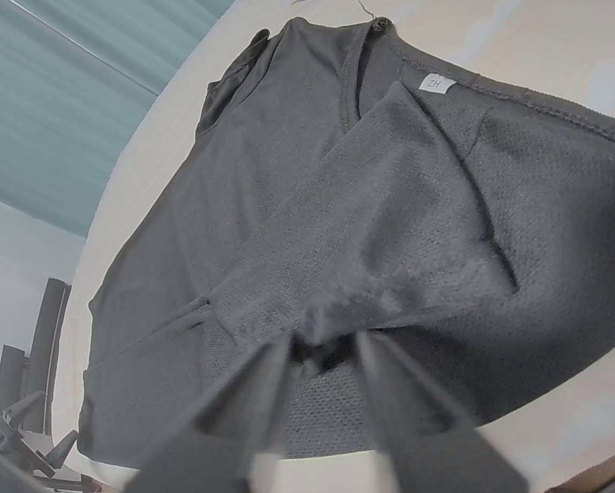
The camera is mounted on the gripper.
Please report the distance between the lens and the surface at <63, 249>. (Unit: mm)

1942 millimeters

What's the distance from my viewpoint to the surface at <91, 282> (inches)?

24.3 inches

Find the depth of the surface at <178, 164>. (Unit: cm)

37.7 centimeters

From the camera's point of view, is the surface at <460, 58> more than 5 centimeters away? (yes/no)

Yes

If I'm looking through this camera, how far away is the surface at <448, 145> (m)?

0.103 meters

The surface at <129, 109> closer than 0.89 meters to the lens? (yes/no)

No

